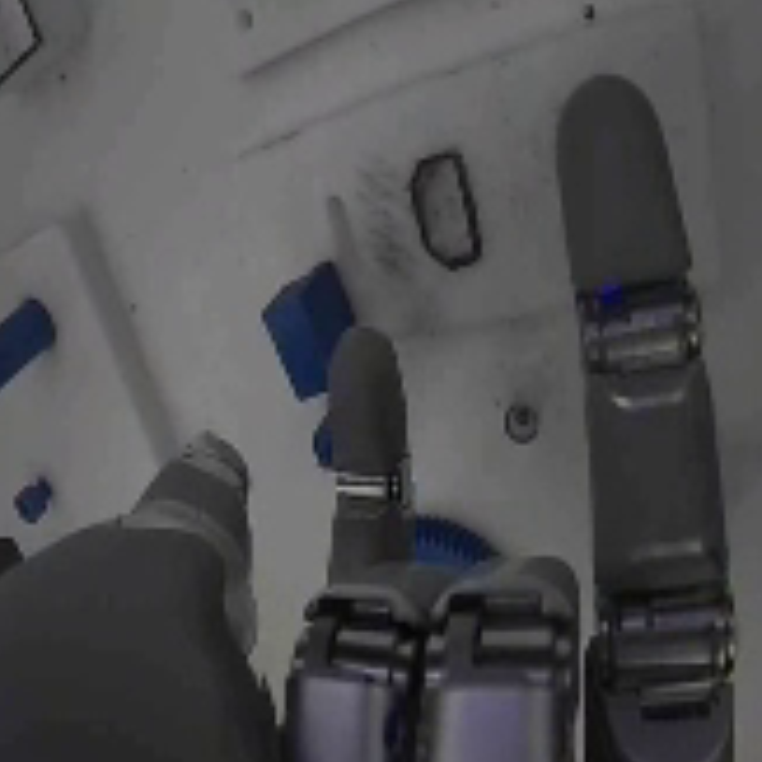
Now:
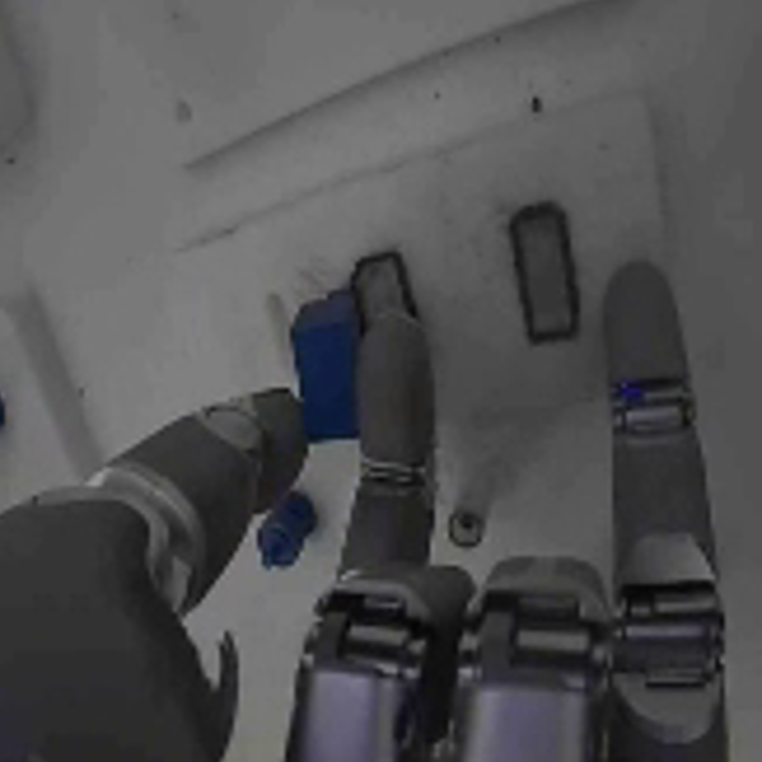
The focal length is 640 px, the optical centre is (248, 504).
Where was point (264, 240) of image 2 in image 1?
[325, 143]
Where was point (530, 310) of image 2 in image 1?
[585, 208]
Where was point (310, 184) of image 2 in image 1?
[370, 90]
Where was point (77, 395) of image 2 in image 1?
[128, 309]
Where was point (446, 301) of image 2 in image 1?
[504, 200]
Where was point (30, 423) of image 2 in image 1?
[82, 339]
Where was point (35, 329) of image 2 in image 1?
[87, 244]
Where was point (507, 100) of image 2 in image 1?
[562, 8]
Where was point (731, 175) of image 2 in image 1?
out of view
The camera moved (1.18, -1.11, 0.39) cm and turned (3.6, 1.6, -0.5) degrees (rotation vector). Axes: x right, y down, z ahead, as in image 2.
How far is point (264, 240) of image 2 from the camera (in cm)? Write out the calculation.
In image 1: (325, 143)
Lens distortion: too large to triangulate
Estimated depth ≈ 15.0 cm
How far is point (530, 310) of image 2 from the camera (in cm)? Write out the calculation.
In image 1: (585, 208)
Lens distortion: too large to triangulate
Estimated depth ≈ 12.7 cm
